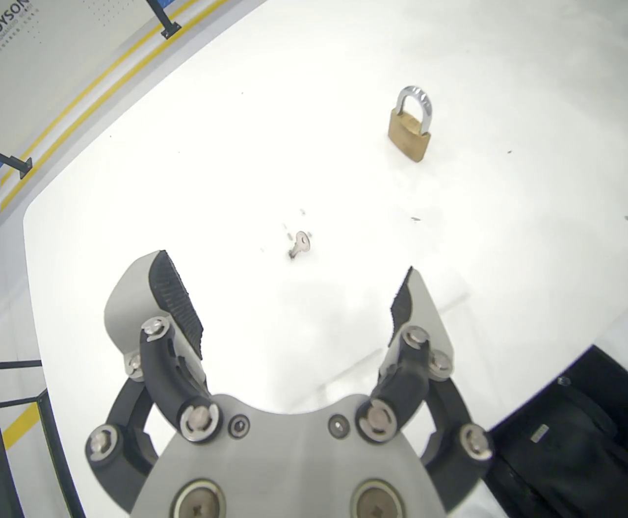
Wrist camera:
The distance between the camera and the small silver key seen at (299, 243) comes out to 0.232 m.
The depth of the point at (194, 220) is 0.275 m.
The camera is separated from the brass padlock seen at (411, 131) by 0.199 m.
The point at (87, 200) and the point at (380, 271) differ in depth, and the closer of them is the point at (380, 271).
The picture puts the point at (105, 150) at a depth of 0.354 m.
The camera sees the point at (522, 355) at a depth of 0.167 m.
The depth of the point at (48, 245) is 0.335 m.
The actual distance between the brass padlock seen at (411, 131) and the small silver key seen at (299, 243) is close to 0.140 m.
